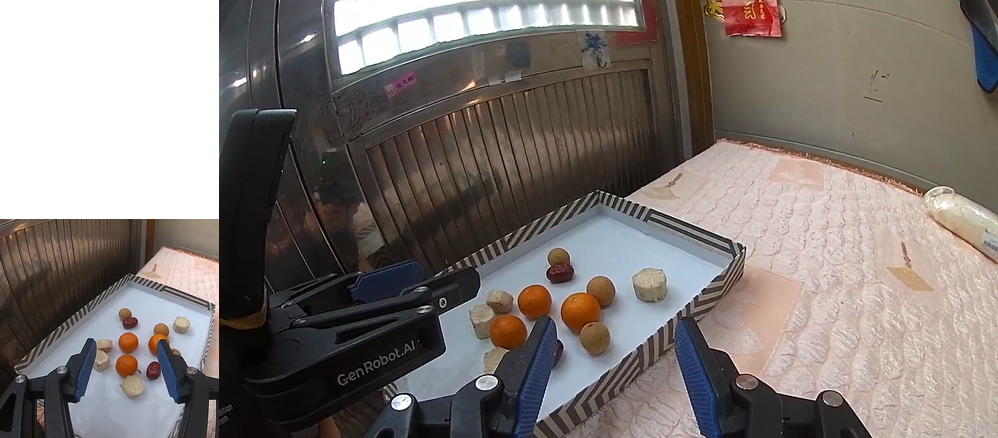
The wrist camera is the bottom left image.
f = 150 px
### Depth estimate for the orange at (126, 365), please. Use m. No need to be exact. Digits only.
0.19

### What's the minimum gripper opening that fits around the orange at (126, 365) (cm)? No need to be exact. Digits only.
3

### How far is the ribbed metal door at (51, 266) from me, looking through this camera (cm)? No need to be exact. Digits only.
31

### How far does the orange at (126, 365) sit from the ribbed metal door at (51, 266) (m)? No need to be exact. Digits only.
0.28

